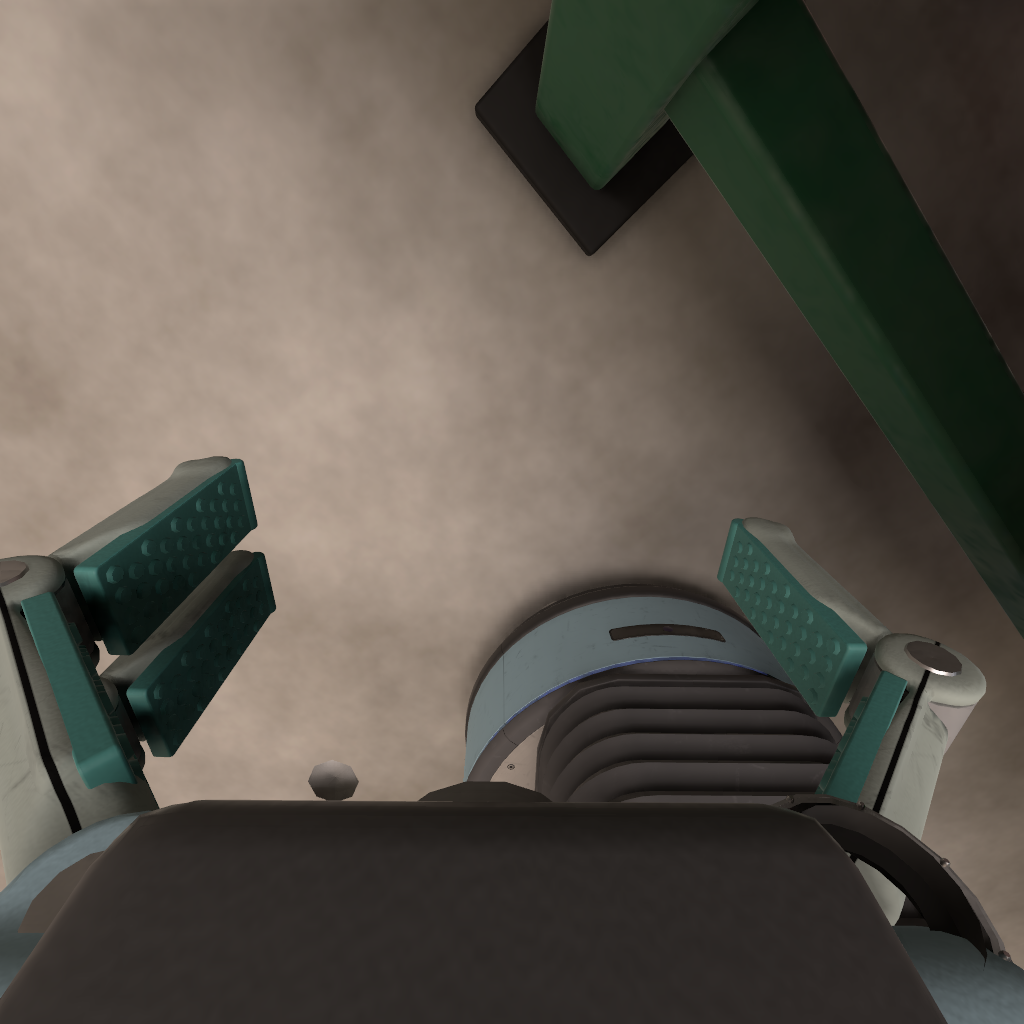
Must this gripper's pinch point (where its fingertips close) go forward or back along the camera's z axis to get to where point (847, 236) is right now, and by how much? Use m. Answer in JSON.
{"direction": "forward", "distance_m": 0.218}

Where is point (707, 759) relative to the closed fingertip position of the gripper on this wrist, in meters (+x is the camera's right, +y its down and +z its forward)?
(0.182, 0.217, 0.326)

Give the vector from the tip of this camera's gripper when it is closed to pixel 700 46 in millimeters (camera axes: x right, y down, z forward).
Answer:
(108, -263, 144)

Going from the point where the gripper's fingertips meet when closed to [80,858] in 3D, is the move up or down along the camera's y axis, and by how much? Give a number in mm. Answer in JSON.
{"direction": "down", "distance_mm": 20}

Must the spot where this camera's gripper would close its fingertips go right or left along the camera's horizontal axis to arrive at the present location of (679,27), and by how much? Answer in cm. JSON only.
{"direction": "right", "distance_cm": 9.5}

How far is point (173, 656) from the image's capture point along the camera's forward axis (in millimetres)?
98

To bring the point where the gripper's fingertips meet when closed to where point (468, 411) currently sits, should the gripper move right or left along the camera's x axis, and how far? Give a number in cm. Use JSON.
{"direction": "left", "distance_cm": 5.5}

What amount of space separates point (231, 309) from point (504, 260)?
1.143 feet

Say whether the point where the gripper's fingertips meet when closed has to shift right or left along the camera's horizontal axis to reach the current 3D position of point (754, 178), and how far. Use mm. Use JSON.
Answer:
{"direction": "right", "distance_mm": 173}

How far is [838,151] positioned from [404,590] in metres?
0.689

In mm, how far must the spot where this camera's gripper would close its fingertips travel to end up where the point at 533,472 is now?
590

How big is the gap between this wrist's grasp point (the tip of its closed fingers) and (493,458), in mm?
583

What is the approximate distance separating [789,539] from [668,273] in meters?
0.608

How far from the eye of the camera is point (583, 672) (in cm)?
57.5

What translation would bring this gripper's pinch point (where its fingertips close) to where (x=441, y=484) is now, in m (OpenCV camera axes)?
(-0.096, -0.047, 0.589)

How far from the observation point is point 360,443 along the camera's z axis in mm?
698

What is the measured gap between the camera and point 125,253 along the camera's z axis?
61.1 centimetres

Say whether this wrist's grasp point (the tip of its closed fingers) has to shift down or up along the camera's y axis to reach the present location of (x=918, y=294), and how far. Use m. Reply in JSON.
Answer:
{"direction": "up", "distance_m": 0.165}

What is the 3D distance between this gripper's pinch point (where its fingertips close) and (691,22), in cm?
31.0

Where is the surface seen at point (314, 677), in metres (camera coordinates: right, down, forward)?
(-0.326, 0.273, 0.834)
